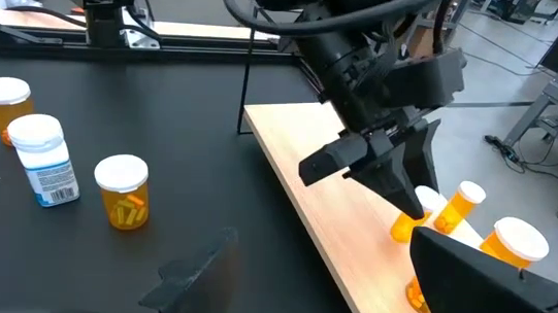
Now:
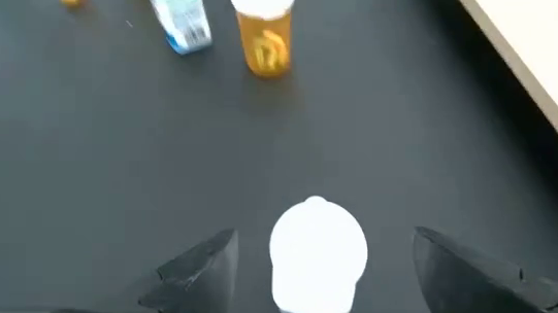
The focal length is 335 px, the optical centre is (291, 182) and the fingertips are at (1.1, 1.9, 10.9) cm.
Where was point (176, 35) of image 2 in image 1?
[44, 195]
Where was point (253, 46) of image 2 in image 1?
[115, 206]
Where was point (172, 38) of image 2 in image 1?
[40, 197]
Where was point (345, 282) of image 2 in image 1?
out of view
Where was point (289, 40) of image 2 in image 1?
[147, 199]
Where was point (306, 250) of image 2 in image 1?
out of view
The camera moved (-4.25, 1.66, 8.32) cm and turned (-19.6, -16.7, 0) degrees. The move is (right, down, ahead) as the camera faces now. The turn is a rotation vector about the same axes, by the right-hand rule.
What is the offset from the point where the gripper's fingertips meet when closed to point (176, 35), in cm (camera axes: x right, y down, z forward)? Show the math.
Same point in image 1: (44, 195)
Lens distortion: small
With the camera's turn undone = (44, 195) rotated by (19.6, 16.7, 0) degrees = (165, 83)
Parallax in y = 83 - 35 = 48 px
Pixels from centre = 83 - 182 = -99 px
Depth = (focal length · move down - pixels from centre · move ahead) / parallax = (335 · 1.66 - (-99) · 8.32) / 48 = (556.1 - (-823.68)) / 48 = 1379.78 / 48 = 28.7 cm
Right of the camera ≈ -9.9 cm
Down from the camera ≈ -12.8 cm
Offset = (right, down, depth) - fingertips = (-9.9, -12.8, 28.7) - (1.1, 1.9, 10.9) = (-11.0, -14.7, 17.8) cm
Is that point where the fingertips would close? no
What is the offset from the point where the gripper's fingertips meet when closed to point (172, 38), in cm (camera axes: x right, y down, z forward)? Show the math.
Same point in image 1: (40, 197)
Lens distortion: small
With the camera's turn undone = (40, 197) rotated by (19.6, 16.7, 0) degrees = (162, 85)
Parallax in y = 85 - 38 = 47 px
Pixels from centre = 85 - 182 = -97 px
Depth = (focal length · move down - pixels from centre · move ahead) / parallax = (335 · 1.66 - (-97) · 8.32) / 47 = (556.1 - (-807.04)) / 47 = 1363.14 / 47 = 29.0 cm
Right of the camera ≈ -10.3 cm
Down from the camera ≈ -12.6 cm
Offset = (right, down, depth) - fingertips = (-10.3, -12.6, 29.0) - (1.1, 1.9, 10.9) = (-11.4, -14.5, 18.1) cm
Is that point where the fingertips would close? no
